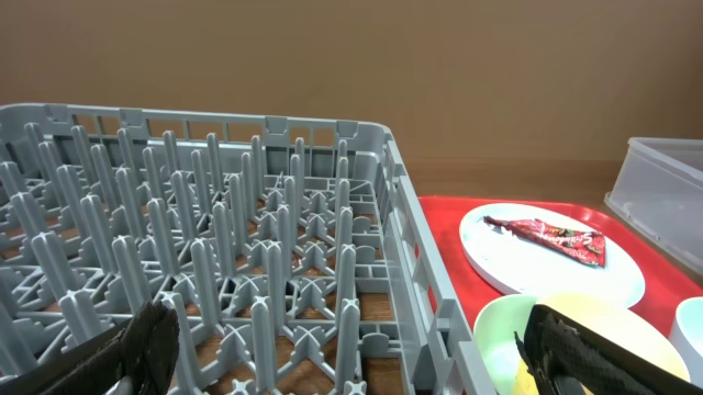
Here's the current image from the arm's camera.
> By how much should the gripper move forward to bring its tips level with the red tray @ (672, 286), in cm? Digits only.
22.6
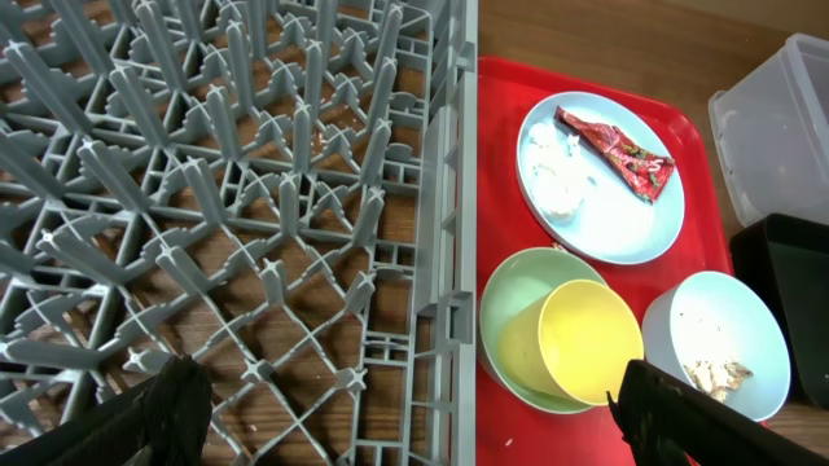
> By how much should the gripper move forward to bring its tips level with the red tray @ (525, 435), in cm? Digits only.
14.7
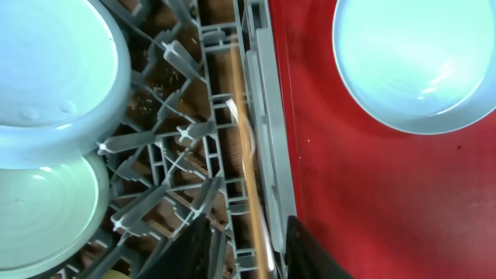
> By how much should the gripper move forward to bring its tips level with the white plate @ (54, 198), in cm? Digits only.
5.9
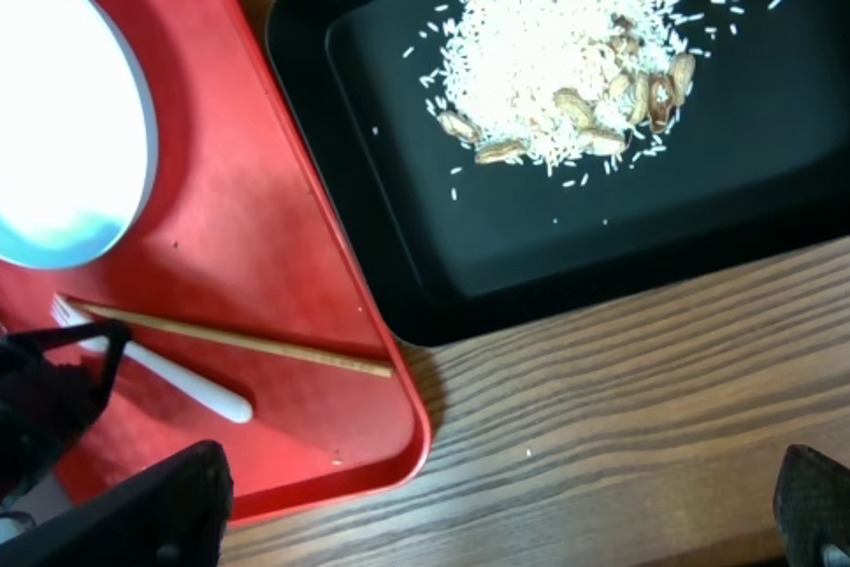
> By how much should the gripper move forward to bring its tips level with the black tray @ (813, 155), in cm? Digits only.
19.8
